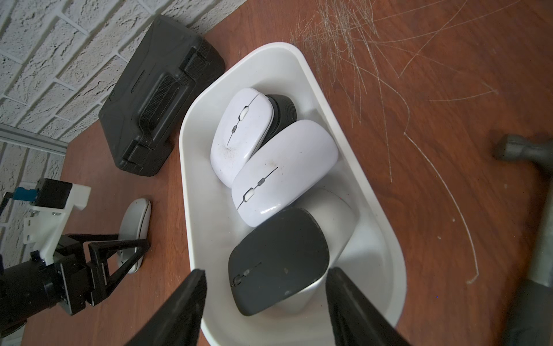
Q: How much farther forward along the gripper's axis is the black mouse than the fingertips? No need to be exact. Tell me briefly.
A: About 43 millimeters, forward only.
